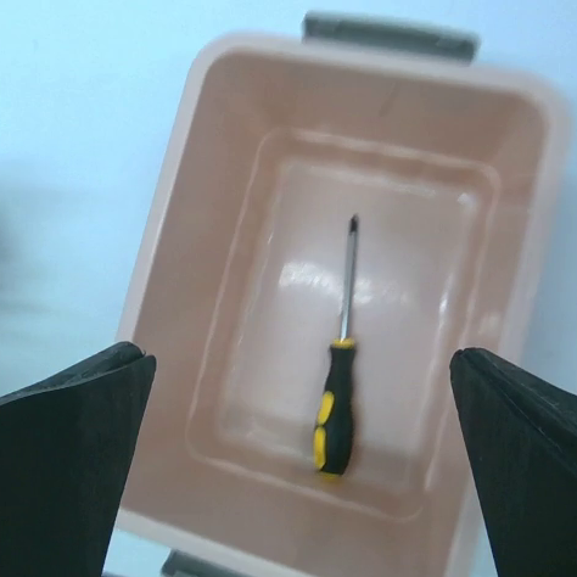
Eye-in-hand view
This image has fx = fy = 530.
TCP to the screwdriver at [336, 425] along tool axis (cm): 9
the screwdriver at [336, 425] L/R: right
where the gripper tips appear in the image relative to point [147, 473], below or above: above
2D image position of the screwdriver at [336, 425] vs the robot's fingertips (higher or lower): lower
